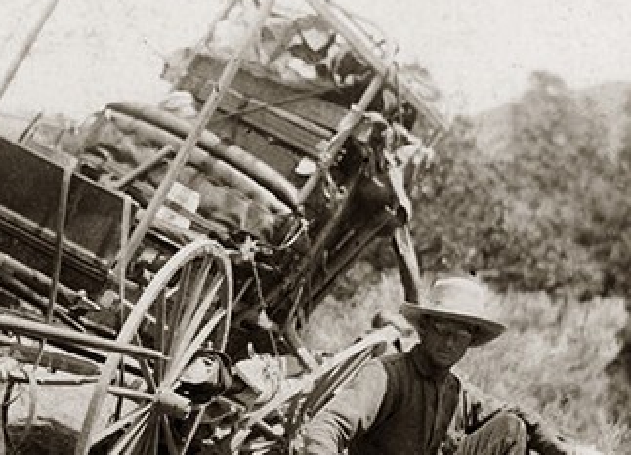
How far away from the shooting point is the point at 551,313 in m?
15.1

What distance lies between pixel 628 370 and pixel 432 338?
3940 millimetres

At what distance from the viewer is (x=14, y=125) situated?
737 cm

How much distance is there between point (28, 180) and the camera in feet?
18.8

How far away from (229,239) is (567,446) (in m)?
2.02

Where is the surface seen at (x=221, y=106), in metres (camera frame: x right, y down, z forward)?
(-0.57, -0.73, 7.42)

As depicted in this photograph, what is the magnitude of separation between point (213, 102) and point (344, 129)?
4.71ft

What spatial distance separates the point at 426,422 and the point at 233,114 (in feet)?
7.63

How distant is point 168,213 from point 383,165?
154cm

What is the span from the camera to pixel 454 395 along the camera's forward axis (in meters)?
5.84

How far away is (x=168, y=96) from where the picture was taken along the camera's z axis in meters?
7.50

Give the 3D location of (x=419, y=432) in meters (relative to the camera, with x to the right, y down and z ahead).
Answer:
(0.48, 0.95, 5.74)

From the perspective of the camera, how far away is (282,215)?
6.67 meters

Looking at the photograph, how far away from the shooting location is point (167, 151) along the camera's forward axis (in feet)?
20.9

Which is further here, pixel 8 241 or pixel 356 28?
pixel 356 28

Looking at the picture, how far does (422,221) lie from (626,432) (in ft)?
22.6

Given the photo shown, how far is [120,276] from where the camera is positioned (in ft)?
18.0

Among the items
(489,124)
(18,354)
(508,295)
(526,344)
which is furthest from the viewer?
(489,124)

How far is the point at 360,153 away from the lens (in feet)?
23.9

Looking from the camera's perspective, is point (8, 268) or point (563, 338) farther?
point (563, 338)

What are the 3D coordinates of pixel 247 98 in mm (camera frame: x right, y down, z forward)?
(-415, -773, 7413)

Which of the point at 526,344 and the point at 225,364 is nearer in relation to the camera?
the point at 225,364

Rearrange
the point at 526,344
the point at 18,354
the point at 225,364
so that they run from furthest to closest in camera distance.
1. the point at 526,344
2. the point at 225,364
3. the point at 18,354
